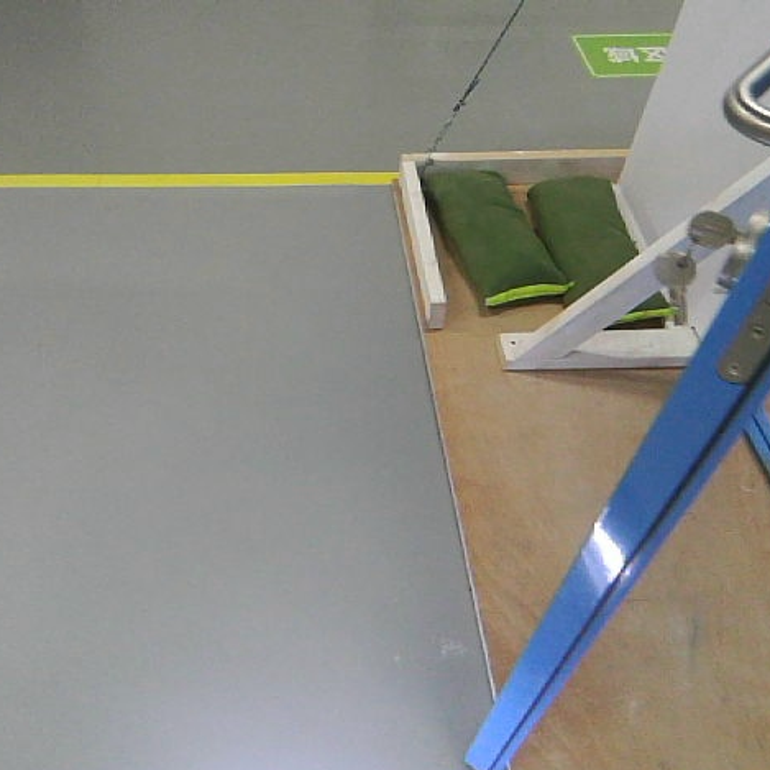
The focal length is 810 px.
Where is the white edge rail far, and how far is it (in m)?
(517, 166), 2.069 m
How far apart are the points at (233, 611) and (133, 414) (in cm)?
47.6
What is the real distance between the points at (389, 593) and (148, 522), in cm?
45.4
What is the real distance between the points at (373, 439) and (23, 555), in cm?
68.5
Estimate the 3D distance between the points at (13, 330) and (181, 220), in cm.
49.8
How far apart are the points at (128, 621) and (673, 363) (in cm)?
119.5
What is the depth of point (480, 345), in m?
1.713
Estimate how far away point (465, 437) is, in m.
1.557
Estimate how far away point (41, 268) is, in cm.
195.9
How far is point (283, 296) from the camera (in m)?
1.862
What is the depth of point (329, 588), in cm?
138.9
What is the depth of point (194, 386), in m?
1.688
